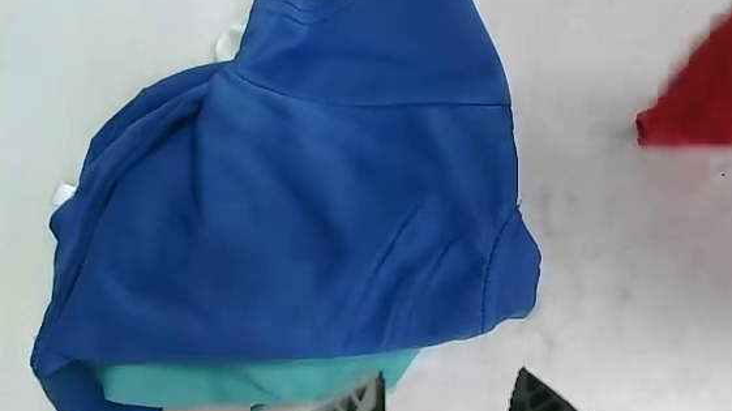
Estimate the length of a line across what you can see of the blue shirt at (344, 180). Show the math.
Actual span: about 23.0 cm
Opposite edges: (54, 237), (516, 147)
Span in pixels = sqrt((516 - 54)^2 + (237 - 147)^2) = 471 px
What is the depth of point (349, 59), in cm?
27.5
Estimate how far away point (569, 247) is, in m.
0.284
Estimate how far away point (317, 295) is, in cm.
26.4
